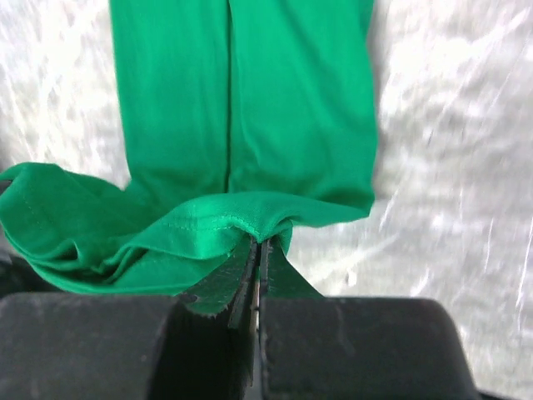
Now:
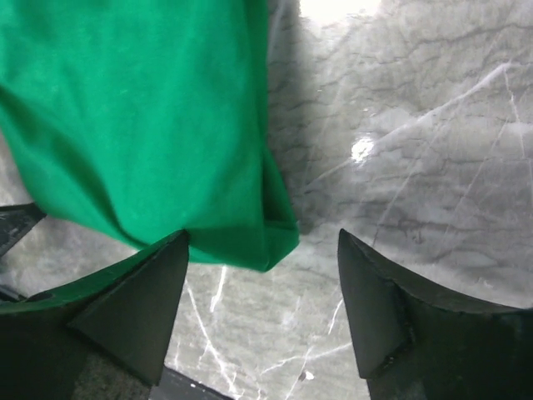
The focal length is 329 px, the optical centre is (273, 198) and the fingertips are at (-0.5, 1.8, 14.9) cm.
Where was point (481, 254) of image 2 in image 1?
[504, 139]
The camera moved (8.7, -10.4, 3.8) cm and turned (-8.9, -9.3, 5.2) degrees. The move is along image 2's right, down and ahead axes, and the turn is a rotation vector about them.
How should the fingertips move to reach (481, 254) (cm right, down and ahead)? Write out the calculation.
Same point in image 1: (504, 139)
Lens distortion: small
With the camera's turn undone = (504, 139) rotated by (8.9, 9.3, -5.2) degrees = (600, 43)
Shift in y = 43 - 254 = -211 px
Pixels from centre = 43 - 198 = -155 px
Depth = (focal length * move down - pixels from centre * move ahead) / shift = (329 * (-10.4) - (-155) * 3.8) / (-211) = (-3421.6 - (-589)) / (-211) = -2832.6 / (-211) = 13.4 cm
Right of the camera = (x - centre x) * depth / focal length = (481 - 273) * 13.4 / 329 = 8.5 cm
Down from the camera = (y - centre y) * depth / focal length = (254 - 198) * 13.4 / 329 = 2.3 cm
Offset = (right, down, depth) - fingertips = (8.5, 2.3, 13.4) - (-0.5, 1.8, 14.9) = (9.0, 0.5, -1.5) cm
Between the fingers? no
